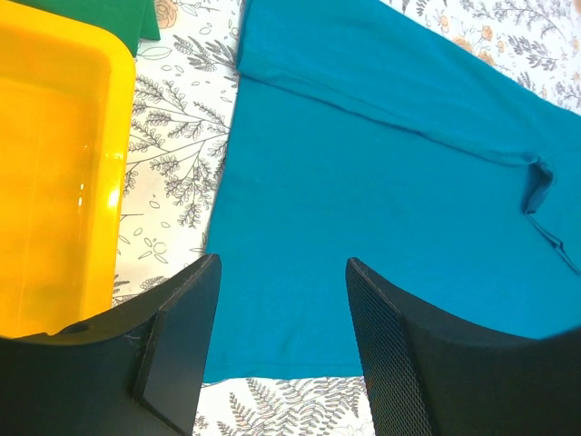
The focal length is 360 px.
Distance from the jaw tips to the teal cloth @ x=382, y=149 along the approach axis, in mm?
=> about 178mm
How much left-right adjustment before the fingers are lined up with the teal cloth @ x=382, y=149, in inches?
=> 3.6in right
